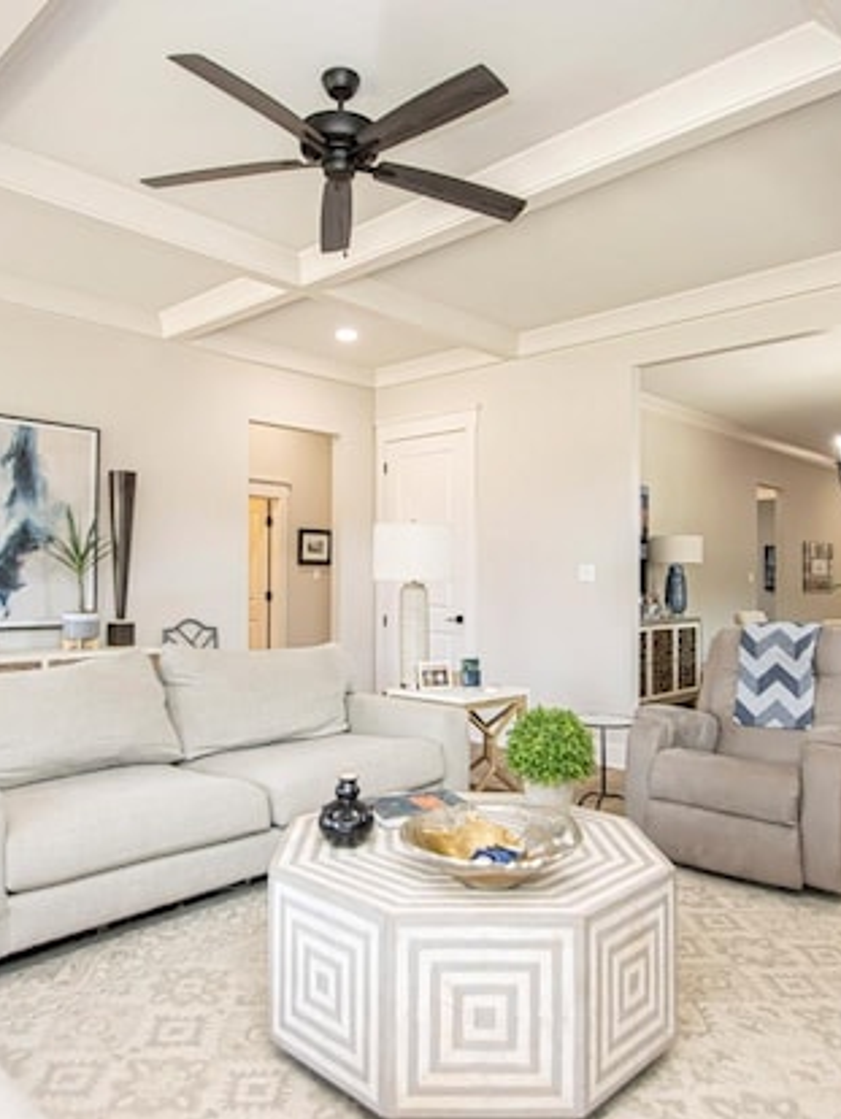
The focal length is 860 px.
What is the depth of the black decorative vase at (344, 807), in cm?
218.0
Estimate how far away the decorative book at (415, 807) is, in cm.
243.8
